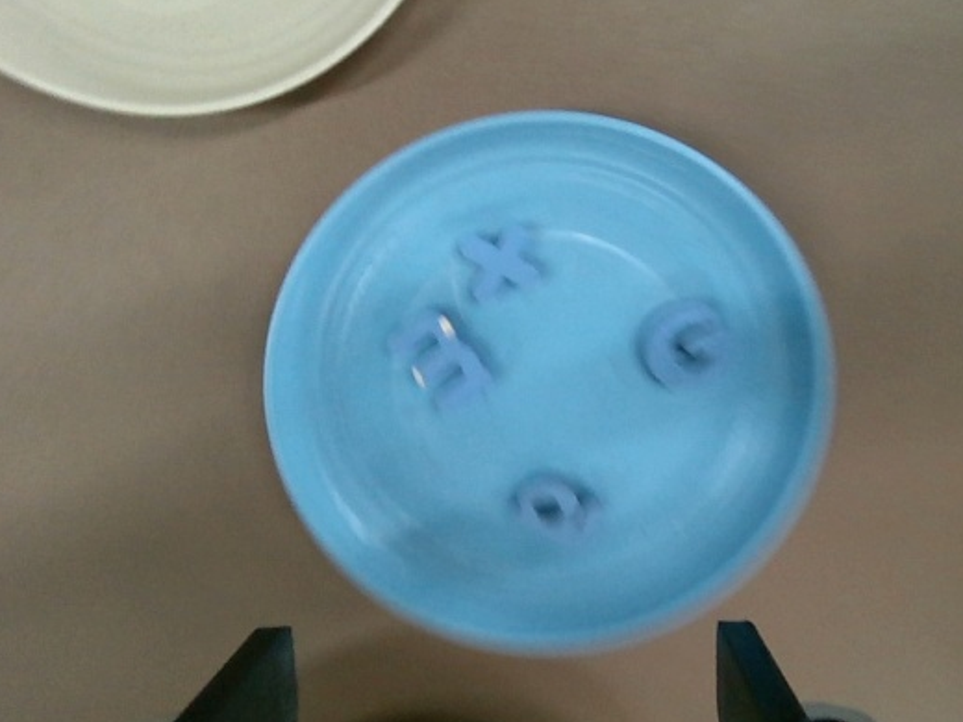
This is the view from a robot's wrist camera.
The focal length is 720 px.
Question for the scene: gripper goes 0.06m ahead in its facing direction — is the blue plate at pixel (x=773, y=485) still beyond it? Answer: Yep.
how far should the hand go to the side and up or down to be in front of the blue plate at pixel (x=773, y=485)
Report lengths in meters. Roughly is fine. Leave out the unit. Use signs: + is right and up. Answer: [0.09, 0.01]
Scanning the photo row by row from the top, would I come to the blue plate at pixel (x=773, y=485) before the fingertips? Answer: Yep.
